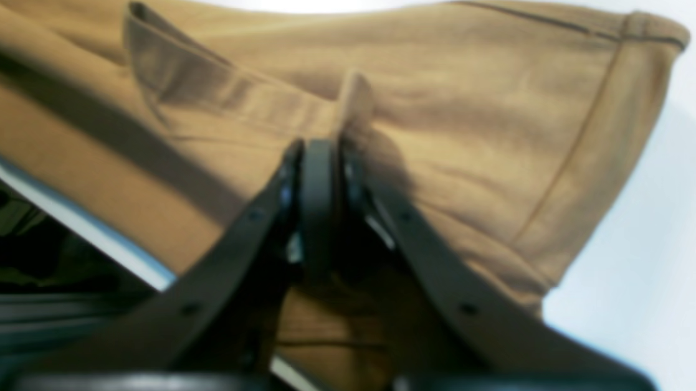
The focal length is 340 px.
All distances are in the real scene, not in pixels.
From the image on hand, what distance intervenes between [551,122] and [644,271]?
67mm

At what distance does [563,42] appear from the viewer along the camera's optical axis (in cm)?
14.9

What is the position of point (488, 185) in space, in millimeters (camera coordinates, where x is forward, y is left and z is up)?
(139, -56, 4)

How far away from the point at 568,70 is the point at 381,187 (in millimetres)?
111

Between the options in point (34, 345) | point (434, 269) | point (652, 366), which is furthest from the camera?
point (34, 345)

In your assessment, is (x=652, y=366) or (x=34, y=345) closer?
(x=652, y=366)

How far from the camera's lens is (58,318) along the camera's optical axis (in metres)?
0.269

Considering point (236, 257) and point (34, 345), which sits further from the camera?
point (34, 345)

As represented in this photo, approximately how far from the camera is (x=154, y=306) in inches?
2.20

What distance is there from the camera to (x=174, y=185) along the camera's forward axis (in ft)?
0.505

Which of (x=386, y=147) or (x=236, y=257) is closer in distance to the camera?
(x=236, y=257)

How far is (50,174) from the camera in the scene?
156 mm

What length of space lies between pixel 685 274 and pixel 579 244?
0.041 m

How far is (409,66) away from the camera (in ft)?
0.512

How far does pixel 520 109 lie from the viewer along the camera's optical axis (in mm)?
146

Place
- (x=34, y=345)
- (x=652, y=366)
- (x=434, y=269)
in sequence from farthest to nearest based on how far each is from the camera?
(x=34, y=345) → (x=652, y=366) → (x=434, y=269)

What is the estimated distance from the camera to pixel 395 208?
0.088 metres

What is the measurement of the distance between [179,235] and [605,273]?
0.578 feet

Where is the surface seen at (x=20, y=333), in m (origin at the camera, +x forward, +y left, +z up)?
(0.237, 0.241, -0.101)

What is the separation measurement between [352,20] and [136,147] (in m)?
0.120

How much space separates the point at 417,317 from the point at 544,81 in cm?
12.9

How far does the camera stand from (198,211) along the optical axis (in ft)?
0.493

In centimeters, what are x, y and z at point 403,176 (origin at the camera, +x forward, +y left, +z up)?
(14.1, -2.2, 0.8)
